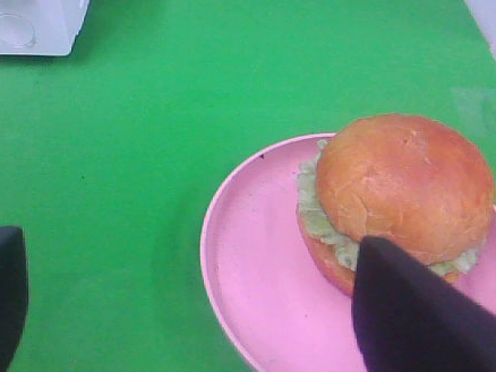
How much more forward travel do the fingers need to be level with the burger?
15.1 centimeters more.

Give me the side offset to the burger, measured from the fingertips.
Close to 10.5 centimeters right.

